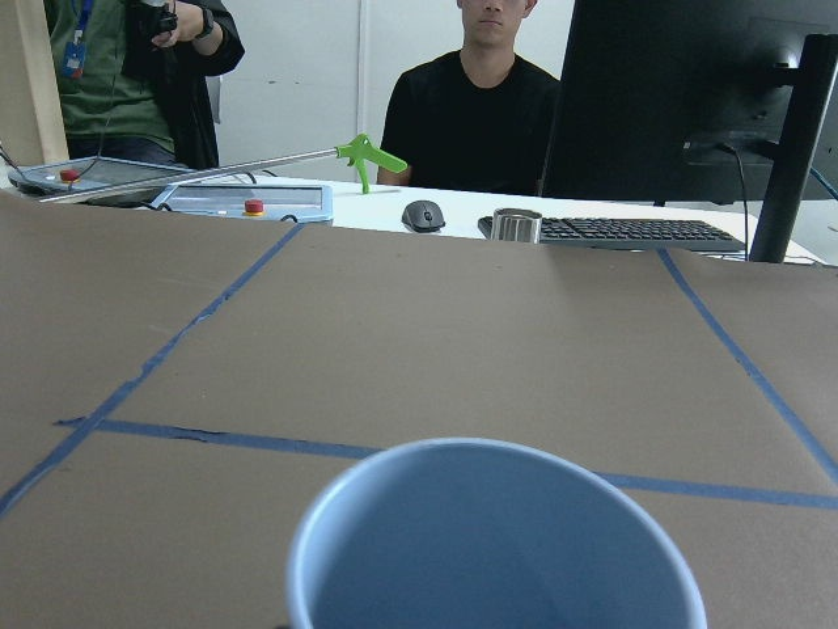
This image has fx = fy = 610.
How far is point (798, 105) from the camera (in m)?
0.672
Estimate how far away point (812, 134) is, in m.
0.673
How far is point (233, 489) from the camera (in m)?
0.285
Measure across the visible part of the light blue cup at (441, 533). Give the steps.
True span ≈ 7.6 cm
Edge pixels: (296, 533), (665, 533)
Span in the image = 665 − 296 = 369 px
